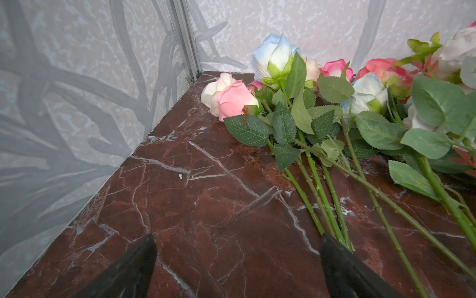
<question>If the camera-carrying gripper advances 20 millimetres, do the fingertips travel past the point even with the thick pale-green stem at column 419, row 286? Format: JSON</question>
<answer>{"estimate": true}</answer>
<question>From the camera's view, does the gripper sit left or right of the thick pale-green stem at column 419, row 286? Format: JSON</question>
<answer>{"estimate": "left"}</answer>
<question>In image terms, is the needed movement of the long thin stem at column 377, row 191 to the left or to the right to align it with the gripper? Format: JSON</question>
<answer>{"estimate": "left"}</answer>
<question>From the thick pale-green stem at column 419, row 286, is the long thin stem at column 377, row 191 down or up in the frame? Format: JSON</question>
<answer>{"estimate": "up"}</answer>
